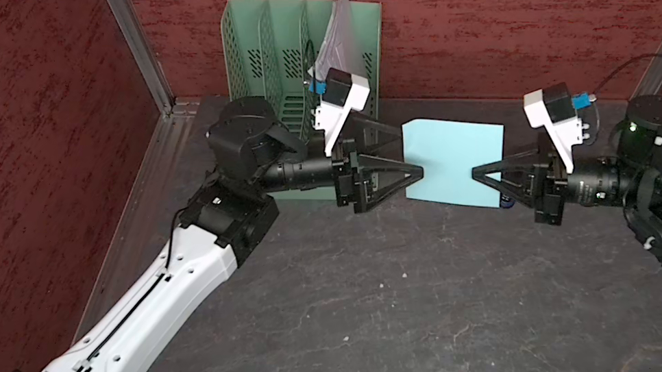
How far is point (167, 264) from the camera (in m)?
0.480
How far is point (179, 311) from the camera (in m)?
0.473
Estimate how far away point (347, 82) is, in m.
0.529
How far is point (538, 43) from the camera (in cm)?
114.2
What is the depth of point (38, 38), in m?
0.813
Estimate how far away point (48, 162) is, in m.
0.830
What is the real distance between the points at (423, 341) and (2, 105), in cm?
76.3
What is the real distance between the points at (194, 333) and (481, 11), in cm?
84.9
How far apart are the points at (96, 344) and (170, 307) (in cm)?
6.4
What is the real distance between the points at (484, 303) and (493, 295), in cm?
2.4
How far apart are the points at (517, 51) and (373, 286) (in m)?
0.629
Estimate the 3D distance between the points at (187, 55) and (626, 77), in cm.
106.2
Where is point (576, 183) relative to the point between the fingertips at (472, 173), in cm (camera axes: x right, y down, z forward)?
10.4, 0.8, -5.2
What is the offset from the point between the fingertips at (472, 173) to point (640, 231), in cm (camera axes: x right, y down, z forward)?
15.2, 5.3, -9.4
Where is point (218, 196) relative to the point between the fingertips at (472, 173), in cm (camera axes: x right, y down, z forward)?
-28.6, 2.3, -5.3
